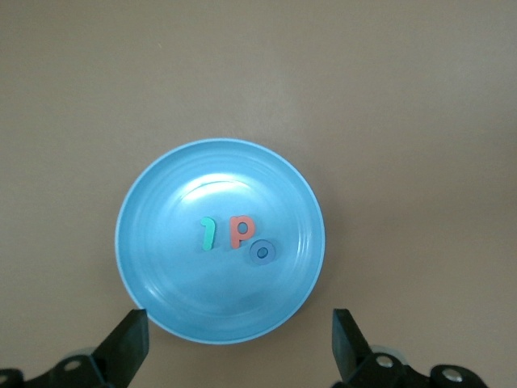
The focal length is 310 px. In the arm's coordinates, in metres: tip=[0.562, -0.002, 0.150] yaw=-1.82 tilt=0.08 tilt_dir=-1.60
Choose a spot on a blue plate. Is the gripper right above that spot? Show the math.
Blue plate: pixel (161, 283)
Spot straight below the gripper: (239, 248)
Error right in the picture ≈ -0.078 m
Error up in the picture ≈ -0.031 m
Picture right, in the arm's axes = (cos(yaw), sin(yaw)) = (cos(-1.82), sin(-1.82)) = (-0.247, -0.969)
Picture up, in the arm's axes = (-sin(yaw), cos(yaw)) = (0.969, -0.247)
Move = error right * picture right + error up * picture up = -0.078 * (-0.247, -0.969) + (-0.031) * (0.969, -0.247) = (-0.011, 0.083) m
New position = tip + move = (0.562, -0.002) + (-0.011, 0.083) = (0.551, 0.081) m
Length of the move = sqrt((-0.011)^2 + 0.083^2) = 0.084 m
Lined up (within 0.02 m)? 0.084 >= 0.02, so no
